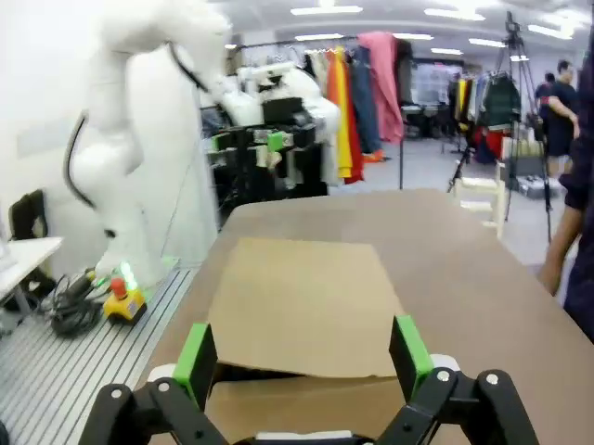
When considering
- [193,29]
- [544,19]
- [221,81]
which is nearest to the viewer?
[193,29]

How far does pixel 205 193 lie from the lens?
6.520 feet

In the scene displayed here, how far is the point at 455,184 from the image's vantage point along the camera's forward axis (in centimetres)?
235.2

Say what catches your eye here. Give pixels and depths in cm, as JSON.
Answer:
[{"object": "lid", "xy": [306, 307], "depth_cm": 33.3}]

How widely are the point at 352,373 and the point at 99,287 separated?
0.75m

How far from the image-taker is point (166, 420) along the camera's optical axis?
0.09 m

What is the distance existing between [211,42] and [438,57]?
5.45 metres

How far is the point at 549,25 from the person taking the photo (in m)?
3.71

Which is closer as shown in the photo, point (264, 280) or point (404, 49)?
point (264, 280)

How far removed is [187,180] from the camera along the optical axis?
5.995ft

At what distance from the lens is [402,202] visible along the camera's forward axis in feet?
2.71

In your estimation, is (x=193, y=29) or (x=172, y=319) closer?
(x=172, y=319)

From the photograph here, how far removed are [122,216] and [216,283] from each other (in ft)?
1.09

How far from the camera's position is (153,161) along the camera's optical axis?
5.618 feet

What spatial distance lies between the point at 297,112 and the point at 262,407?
0.44 metres

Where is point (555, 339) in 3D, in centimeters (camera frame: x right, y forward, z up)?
(32.9, 32.5, -14.1)

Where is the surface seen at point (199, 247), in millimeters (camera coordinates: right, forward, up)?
(-596, 1981, -104)

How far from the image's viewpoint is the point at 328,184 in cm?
191.0
